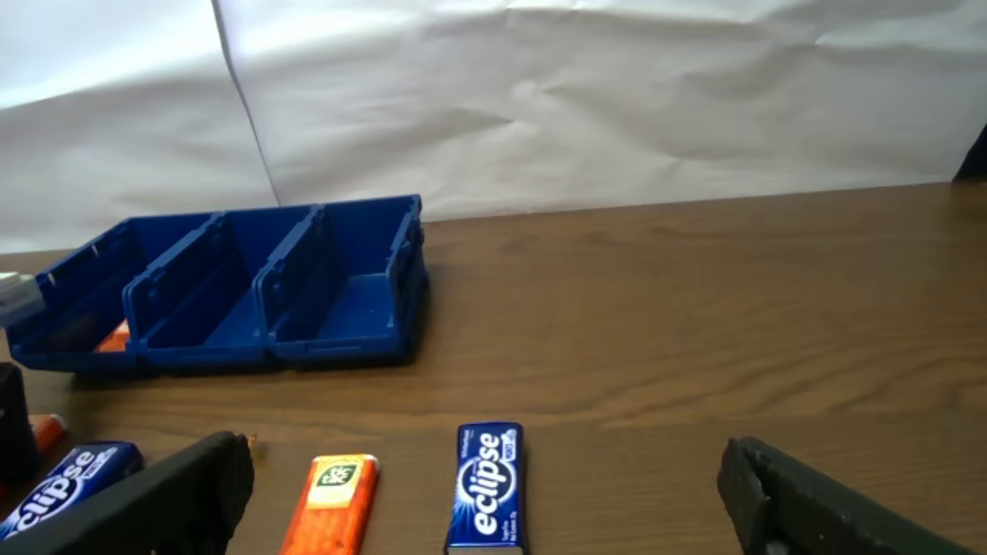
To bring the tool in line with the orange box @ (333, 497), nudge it left.
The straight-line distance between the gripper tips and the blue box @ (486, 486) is 18.2 cm.
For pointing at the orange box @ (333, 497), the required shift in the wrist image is down.
